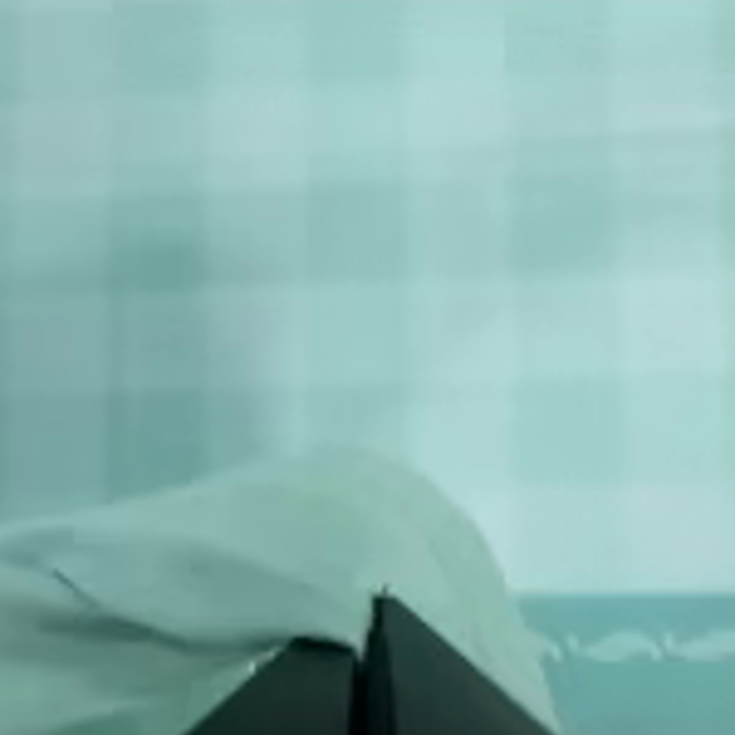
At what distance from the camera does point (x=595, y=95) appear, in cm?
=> Around 46.2 cm.
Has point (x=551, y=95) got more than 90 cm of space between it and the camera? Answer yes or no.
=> No.
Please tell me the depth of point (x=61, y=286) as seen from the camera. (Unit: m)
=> Around 0.465 m.
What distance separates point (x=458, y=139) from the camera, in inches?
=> Around 18.3 in.
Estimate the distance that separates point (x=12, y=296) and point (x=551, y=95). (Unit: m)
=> Around 0.237 m.
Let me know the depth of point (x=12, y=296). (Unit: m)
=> Around 0.468 m.
